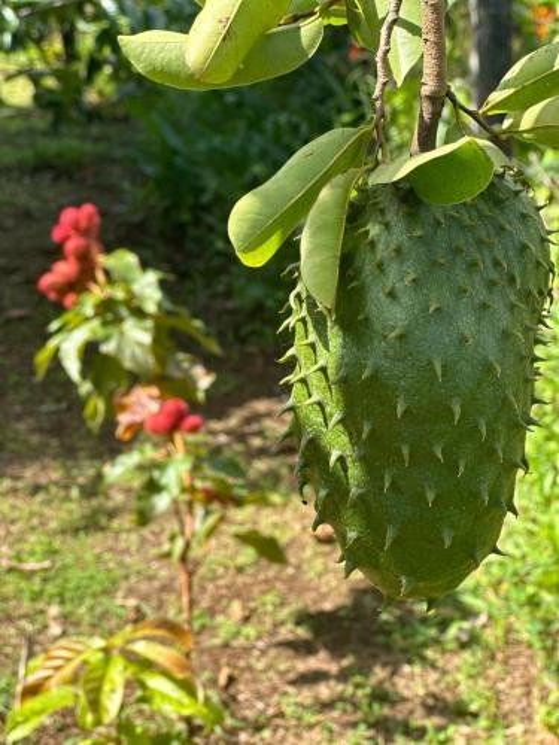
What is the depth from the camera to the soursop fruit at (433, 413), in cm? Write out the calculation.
Edge pixels: (497, 176), (433, 599)
Real size parallel to the image plane ≈ 32.2 cm
Size in the image = √((497 − 433)² + (599 − 176)²) = 428 px
Focal length ≈ 1060 px
Depth = focal length × real size ÷ size in the image = 1060 × 32.2 ÷ 428 = 79.7 cm
